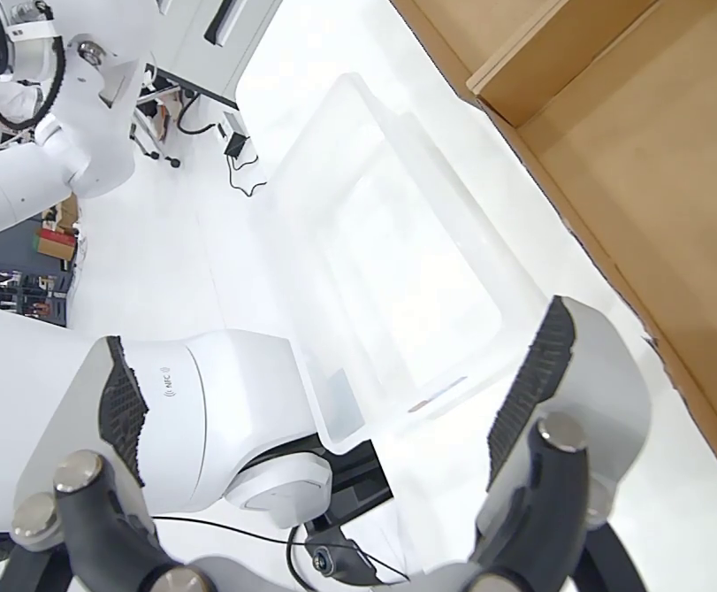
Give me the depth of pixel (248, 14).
94.1 centimetres
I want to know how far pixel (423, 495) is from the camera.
39.6 centimetres
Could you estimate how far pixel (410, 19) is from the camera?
40.7 centimetres
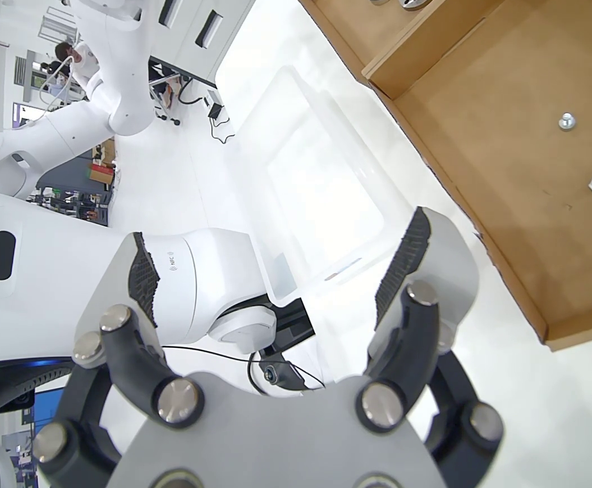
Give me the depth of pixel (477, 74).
28.1 centimetres
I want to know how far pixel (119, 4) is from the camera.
27.8 centimetres
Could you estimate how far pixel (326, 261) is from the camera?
43.0 centimetres
